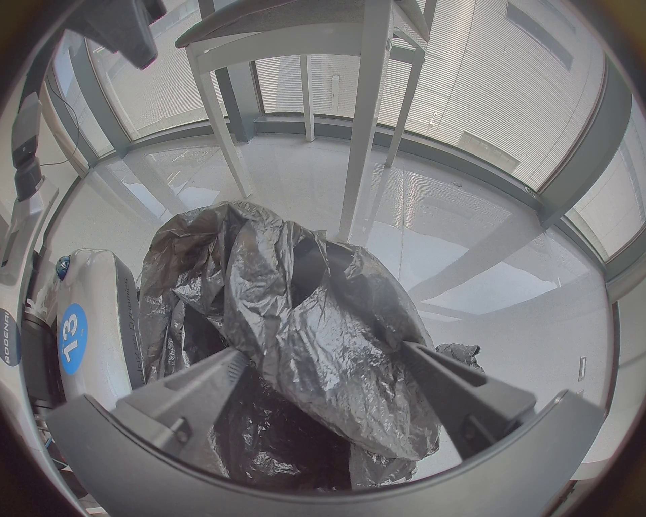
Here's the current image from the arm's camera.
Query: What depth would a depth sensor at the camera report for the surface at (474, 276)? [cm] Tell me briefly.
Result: 36.2 centimetres or so.
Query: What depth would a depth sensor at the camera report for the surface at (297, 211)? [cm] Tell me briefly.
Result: 45.9 centimetres or so.
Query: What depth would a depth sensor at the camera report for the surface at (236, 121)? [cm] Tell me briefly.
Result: 55.8 centimetres or so.
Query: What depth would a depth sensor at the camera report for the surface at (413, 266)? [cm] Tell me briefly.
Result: 38.2 centimetres or so.
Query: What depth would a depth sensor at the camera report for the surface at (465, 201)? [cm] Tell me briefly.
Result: 48.2 centimetres or so.
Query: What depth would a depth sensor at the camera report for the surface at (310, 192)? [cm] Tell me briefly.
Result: 49.1 centimetres or so.
